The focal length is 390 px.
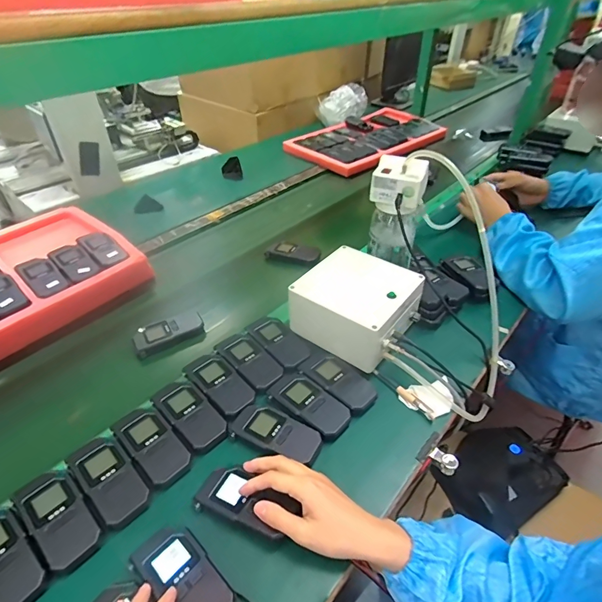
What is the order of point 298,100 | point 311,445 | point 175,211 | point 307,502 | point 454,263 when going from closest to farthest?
point 307,502, point 311,445, point 454,263, point 175,211, point 298,100

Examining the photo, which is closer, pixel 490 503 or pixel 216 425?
pixel 216 425

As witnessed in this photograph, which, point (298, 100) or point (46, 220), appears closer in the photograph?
point (46, 220)

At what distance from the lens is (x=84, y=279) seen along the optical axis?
0.702 metres

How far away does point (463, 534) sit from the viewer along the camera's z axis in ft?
1.339

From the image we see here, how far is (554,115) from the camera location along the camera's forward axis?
1.297m

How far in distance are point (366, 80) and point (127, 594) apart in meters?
1.857

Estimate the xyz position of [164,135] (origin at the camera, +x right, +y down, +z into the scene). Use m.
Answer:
(-0.419, -0.508, 1.187)

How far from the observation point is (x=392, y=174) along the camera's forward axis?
2.072ft

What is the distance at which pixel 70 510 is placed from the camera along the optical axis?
0.431m

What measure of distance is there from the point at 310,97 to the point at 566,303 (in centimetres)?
114.6

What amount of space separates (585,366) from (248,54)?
33.44 inches

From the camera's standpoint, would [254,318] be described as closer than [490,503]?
No

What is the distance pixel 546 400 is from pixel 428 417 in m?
0.528

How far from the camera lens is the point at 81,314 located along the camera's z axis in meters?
0.699

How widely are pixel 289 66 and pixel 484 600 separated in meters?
1.428

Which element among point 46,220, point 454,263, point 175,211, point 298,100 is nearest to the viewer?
point 454,263

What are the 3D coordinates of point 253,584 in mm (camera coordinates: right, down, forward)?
(-48, 287, 392)

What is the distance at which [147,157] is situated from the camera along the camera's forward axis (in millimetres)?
1182

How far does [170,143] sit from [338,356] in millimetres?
938

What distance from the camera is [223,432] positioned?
0.512 metres

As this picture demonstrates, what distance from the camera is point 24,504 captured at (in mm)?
433

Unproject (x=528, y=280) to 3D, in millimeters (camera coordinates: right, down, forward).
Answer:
(410, -36, 696)
